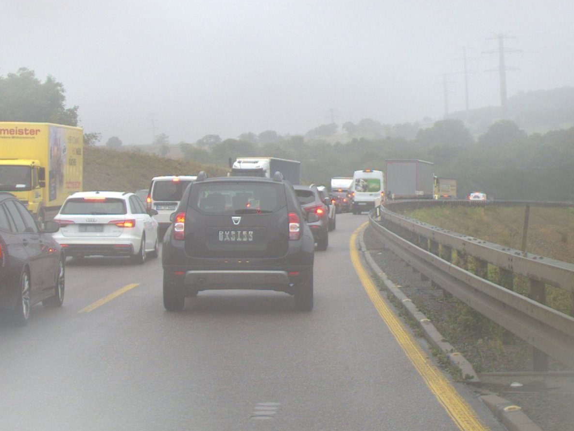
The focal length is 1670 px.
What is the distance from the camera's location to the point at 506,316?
15940 mm

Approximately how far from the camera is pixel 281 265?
1898 centimetres

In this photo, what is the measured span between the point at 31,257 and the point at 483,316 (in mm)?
4417

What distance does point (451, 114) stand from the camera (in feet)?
52.6

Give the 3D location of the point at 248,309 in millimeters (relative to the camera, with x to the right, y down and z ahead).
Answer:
(-441, 1059, 18992)

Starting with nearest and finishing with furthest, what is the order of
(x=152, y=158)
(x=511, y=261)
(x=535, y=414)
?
(x=535, y=414) → (x=511, y=261) → (x=152, y=158)

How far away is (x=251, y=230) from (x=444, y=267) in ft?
11.8

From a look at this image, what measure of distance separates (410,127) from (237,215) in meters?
3.64

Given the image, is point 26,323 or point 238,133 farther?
point 238,133

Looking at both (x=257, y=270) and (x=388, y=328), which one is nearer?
(x=388, y=328)

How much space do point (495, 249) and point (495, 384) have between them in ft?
4.20

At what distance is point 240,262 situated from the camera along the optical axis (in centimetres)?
1892

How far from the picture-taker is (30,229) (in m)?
16.2

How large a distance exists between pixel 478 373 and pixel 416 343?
651mm

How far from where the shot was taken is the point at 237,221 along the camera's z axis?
18978mm

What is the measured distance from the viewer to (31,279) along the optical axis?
1668 centimetres

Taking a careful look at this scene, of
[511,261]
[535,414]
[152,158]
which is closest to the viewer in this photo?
[535,414]

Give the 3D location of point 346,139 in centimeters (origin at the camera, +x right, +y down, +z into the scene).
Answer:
(67, -86, 1901)

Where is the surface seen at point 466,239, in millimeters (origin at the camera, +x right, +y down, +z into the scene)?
(1721, 226, 15988)

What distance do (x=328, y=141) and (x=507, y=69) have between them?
1.84m

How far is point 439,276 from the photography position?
16047 mm

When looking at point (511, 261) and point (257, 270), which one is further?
point (257, 270)

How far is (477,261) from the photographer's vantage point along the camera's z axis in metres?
16.2
